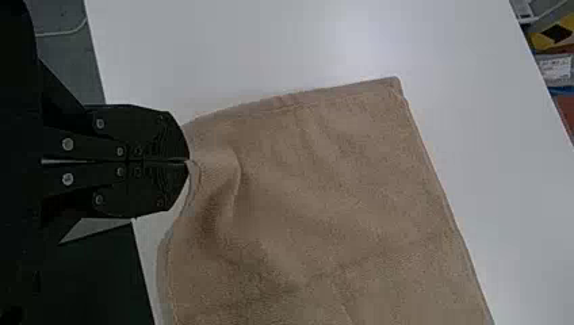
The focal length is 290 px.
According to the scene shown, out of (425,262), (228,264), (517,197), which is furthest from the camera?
(517,197)

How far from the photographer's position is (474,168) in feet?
1.251

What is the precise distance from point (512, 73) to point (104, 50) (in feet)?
1.785

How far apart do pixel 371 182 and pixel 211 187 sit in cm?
17.5

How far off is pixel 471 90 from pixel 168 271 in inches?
17.40

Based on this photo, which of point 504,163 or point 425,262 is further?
point 504,163

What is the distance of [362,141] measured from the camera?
33.7 cm

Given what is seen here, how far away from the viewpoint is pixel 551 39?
5.595 ft

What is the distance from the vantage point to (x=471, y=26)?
43.7cm

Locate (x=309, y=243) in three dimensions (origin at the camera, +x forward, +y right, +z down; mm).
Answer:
(293, 22, 82)

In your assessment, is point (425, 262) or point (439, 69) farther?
point (439, 69)

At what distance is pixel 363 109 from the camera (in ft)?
1.137

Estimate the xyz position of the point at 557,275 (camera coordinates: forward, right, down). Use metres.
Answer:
(0.381, 0.353, 0.150)

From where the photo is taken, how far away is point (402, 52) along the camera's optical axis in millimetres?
389

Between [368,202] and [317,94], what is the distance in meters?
0.135

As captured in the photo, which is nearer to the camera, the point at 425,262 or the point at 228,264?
the point at 228,264

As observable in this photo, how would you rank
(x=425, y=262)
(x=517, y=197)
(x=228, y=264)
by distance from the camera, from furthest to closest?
1. (x=517, y=197)
2. (x=425, y=262)
3. (x=228, y=264)

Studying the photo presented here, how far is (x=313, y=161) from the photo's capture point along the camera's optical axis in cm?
31.5

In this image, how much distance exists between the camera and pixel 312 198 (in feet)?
0.997

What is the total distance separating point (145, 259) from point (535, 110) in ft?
1.822

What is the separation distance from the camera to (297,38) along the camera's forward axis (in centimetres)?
34.8

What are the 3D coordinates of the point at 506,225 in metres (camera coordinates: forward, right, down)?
(0.377, 0.286, 0.083)

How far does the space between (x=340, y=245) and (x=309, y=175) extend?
7.9 centimetres
